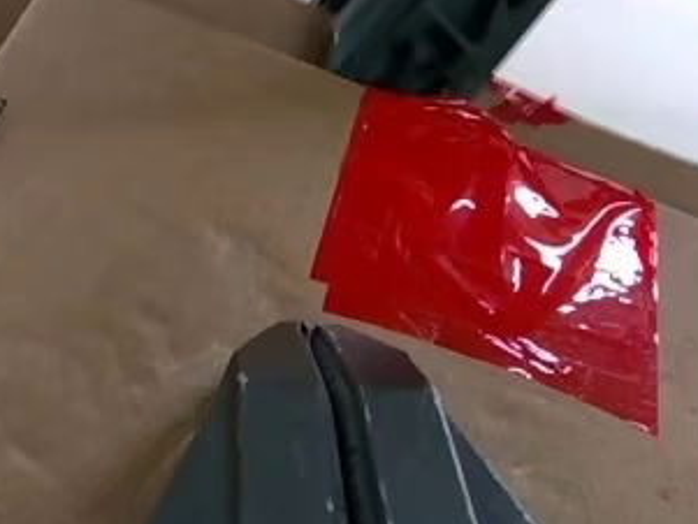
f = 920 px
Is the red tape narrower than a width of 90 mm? yes
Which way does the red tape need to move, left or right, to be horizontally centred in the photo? left
